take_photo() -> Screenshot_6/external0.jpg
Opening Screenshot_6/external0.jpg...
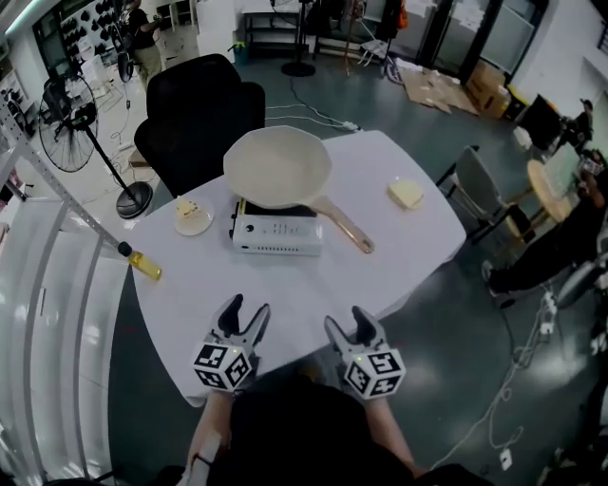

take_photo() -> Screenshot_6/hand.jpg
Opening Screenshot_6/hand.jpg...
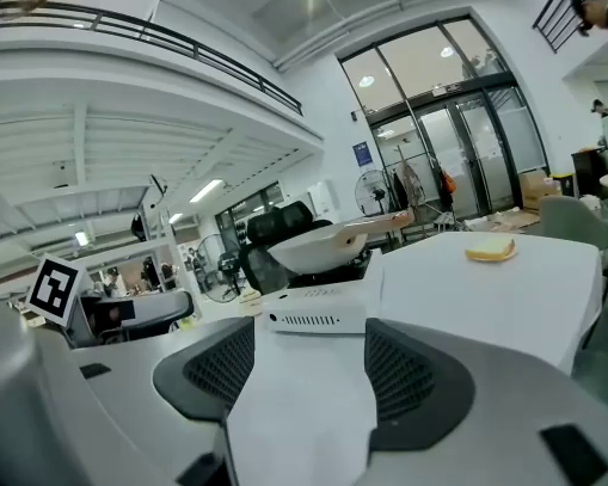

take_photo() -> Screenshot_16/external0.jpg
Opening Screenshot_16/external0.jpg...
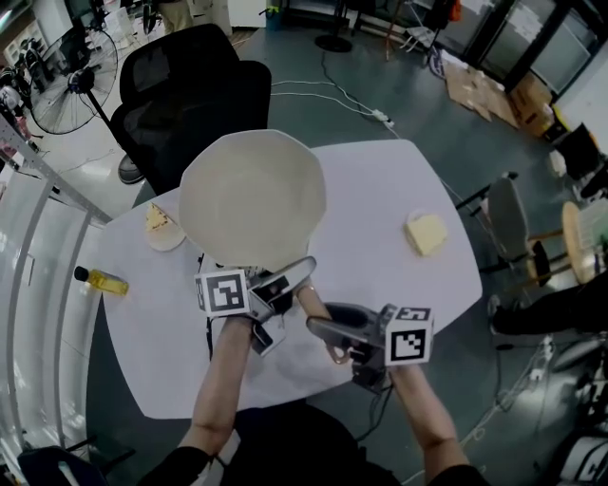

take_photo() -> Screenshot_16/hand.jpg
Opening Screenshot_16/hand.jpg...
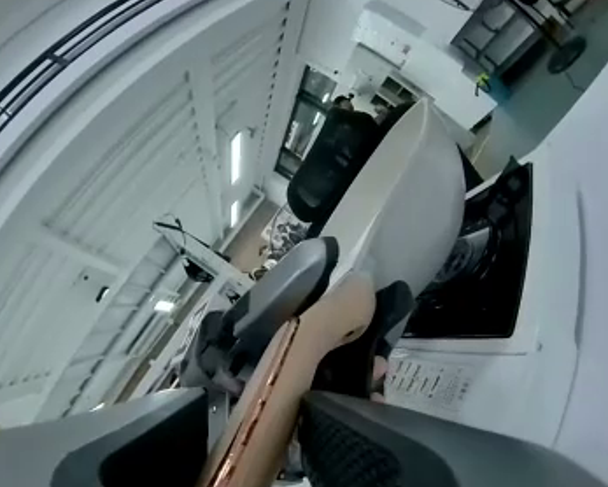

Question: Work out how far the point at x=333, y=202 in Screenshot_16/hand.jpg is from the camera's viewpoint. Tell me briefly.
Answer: I'd estimate 79 cm.

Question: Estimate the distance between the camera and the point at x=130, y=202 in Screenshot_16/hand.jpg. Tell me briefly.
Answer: Around 246 cm.

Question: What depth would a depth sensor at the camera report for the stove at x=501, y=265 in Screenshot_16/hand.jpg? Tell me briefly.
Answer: I'd say 23 cm.

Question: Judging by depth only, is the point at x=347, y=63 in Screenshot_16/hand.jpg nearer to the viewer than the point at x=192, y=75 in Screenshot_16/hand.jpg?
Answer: Nope

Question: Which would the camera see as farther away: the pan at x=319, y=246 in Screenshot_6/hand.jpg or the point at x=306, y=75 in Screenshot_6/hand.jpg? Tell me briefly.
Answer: The point at x=306, y=75 in Screenshot_6/hand.jpg is further away.

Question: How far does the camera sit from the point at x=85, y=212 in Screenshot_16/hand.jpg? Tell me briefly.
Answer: The point at x=85, y=212 in Screenshot_16/hand.jpg sits about 187 cm away.

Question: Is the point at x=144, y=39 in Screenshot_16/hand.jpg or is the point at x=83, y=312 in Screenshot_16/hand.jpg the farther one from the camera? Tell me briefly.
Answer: I think the point at x=83, y=312 in Screenshot_16/hand.jpg.

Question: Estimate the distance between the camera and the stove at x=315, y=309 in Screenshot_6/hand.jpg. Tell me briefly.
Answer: Close to 36 cm.

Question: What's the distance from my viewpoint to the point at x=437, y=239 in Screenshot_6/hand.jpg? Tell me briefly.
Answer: Looks like 67 cm.

